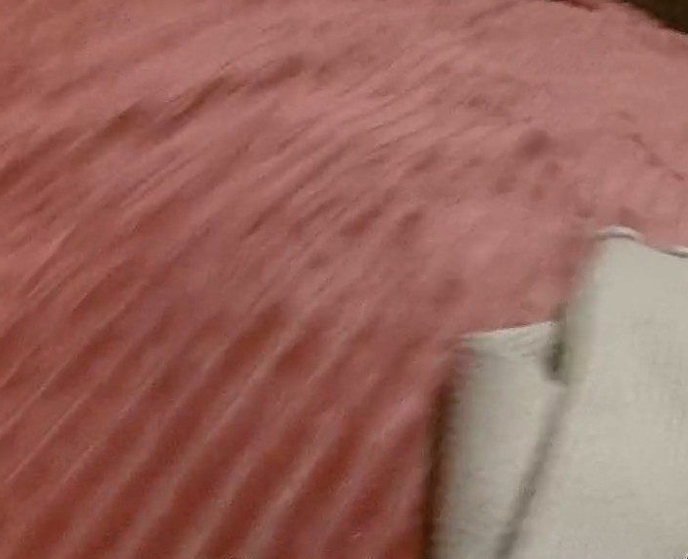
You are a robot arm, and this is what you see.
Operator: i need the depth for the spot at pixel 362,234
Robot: 24.0cm
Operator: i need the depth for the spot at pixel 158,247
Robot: 23.0cm
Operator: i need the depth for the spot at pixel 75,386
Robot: 18.5cm
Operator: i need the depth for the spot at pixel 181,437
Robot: 17.5cm
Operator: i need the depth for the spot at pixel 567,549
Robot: 13.0cm
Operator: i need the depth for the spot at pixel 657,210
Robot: 27.3cm
